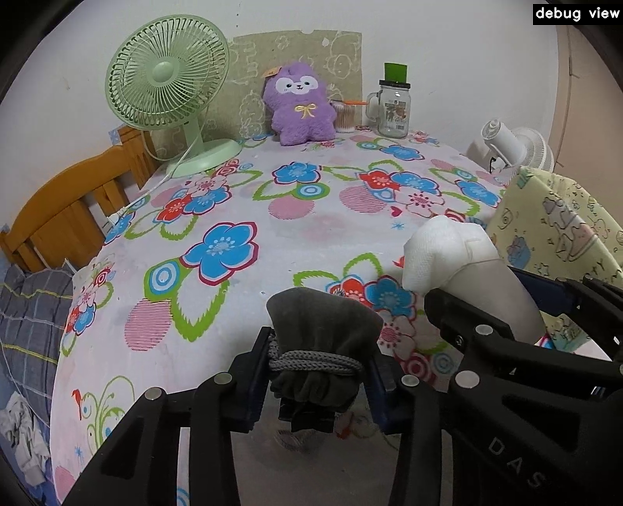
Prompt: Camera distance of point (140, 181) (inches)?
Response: 18 inches

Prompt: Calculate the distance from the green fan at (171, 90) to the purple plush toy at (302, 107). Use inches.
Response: 10 inches

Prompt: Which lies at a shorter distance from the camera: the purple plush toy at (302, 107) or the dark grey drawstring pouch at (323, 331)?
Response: the dark grey drawstring pouch

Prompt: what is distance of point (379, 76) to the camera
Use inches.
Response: 18 inches

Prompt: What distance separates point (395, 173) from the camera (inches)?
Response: 13 inches

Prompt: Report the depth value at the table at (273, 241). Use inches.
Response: 9 inches

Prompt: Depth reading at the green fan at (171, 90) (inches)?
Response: 9 inches

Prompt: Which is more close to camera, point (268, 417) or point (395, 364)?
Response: point (395, 364)

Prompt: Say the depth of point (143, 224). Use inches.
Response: 11 inches

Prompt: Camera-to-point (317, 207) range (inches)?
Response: 11 inches

